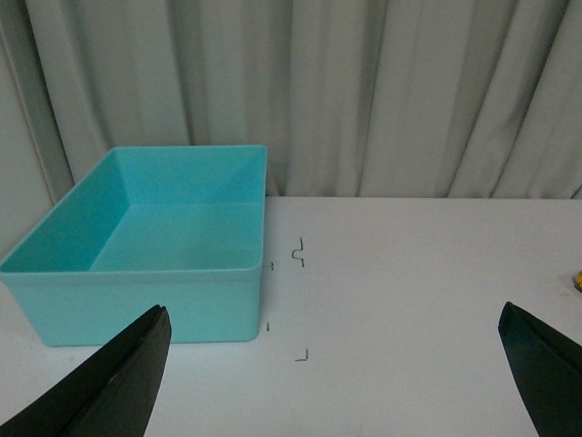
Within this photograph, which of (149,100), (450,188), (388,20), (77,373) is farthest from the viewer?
(450,188)

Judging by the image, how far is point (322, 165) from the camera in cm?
63.6

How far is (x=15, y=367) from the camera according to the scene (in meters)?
0.395

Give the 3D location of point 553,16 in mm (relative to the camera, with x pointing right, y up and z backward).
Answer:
(349, 268, -540)

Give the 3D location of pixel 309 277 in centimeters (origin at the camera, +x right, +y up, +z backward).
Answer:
(2.4, -7.5, -52.2)

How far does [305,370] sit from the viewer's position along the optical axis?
0.401 m

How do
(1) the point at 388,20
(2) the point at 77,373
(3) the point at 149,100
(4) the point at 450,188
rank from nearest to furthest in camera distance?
1. (2) the point at 77,373
2. (1) the point at 388,20
3. (3) the point at 149,100
4. (4) the point at 450,188

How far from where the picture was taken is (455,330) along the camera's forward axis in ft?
1.473

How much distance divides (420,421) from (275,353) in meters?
0.150

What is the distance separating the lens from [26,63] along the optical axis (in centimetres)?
54.7

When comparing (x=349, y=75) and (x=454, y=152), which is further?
(x=454, y=152)

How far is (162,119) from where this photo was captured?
0.593m

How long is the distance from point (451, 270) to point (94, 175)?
0.498 meters

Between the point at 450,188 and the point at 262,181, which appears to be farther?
the point at 450,188

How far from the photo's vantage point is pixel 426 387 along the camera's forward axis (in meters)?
0.387

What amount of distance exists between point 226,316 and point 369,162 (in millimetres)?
346

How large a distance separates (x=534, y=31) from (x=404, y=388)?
1.612 ft

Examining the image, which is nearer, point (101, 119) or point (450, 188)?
point (101, 119)

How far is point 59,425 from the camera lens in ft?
0.205

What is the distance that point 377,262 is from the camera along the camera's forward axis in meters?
0.555

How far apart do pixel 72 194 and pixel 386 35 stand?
44.6 cm

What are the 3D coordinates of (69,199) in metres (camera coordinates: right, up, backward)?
(-0.268, 0.023, -0.492)

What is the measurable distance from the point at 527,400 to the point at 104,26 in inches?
24.08
